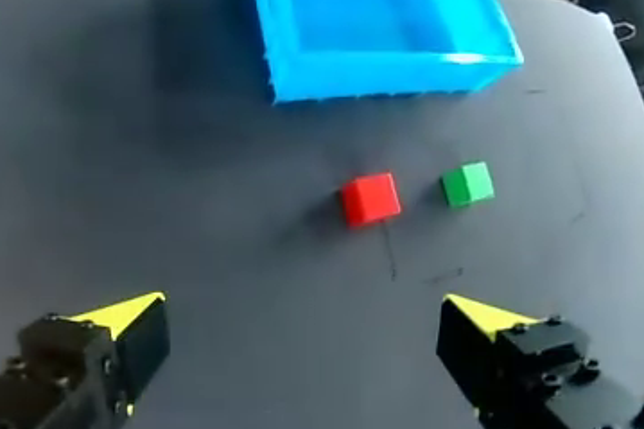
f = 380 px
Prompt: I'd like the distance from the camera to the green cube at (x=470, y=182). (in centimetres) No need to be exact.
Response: About 29 cm from the camera.

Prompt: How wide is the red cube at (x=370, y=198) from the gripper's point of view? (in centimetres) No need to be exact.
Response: 4 cm

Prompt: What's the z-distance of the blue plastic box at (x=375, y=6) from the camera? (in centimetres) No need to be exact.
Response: Approximately 35 cm.

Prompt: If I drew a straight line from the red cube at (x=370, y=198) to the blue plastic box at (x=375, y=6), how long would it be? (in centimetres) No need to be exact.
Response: Estimated: 21 cm.

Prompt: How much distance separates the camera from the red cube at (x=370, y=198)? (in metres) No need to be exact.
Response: About 0.26 m.

